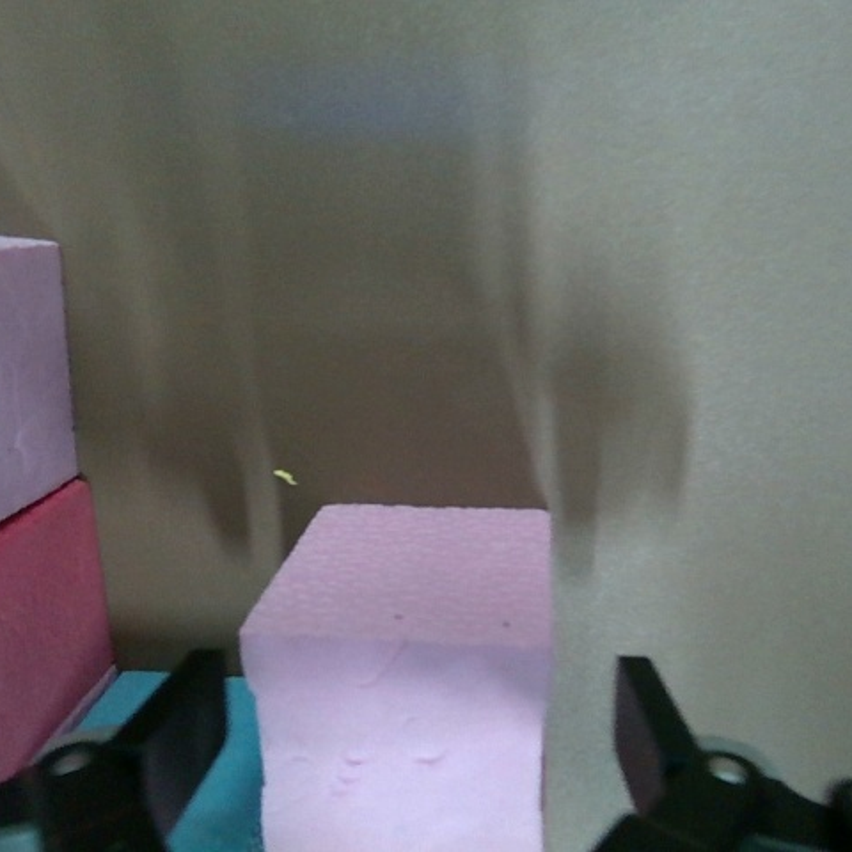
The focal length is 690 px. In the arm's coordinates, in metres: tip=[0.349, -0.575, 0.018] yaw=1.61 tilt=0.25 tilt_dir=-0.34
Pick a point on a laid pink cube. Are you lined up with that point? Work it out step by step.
Laid pink cube: pixel (0, 629)
Where the gripper would land: (422, 693)
Offset right in the picture ≈ -0.095 m
Offset up in the picture ≈ 0.022 m
Picture right, in the arm's axes = (cos(yaw), sin(yaw)) = (cos(1.61), sin(1.61)) = (-0.039, 0.999)
Picture up, in the arm's axes = (-sin(yaw), cos(yaw)) = (-0.999, -0.039)
Move = offset right × picture right + offset up × picture up = -0.095 × (-0.039, 0.999) + 0.022 × (-0.999, -0.039) = (-0.018, -0.096) m
Goal = tip + move = (0.349, -0.575) + (-0.018, -0.096) = (0.331, -0.671) m
Distance to move = √((-0.018)² + (-0.096)²) = 0.098 m
Lined up (within 0.02 m)? 0.098 ≥ 0.02, so no
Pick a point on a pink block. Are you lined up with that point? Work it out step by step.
Pink block: pixel (398, 634)
Where the gripper would land: (422, 693)
Offset right in the picture ≈ 0.001 m
Offset up in the picture ≈ 0.038 m
Picture right, in the arm's axes = (cos(yaw), sin(yaw)) = (cos(1.61), sin(1.61)) = (-0.039, 0.999)
Picture up, in the arm's axes = (-sin(yaw), cos(yaw)) = (-0.999, -0.039)
Move = offset right × picture right + offset up × picture up = 0.001 × (-0.039, 0.999) + 0.038 × (-0.999, -0.039) = (-0.038, 0.000) m
Goal = tip + move = (0.349, -0.575) + (-0.038, 0.000) = (0.311, -0.575) m
Distance to move = √((-0.038)² + 0.000²) = 0.038 m
Lined up (within 0.02 m)? 0.038 ≥ 0.02, so no
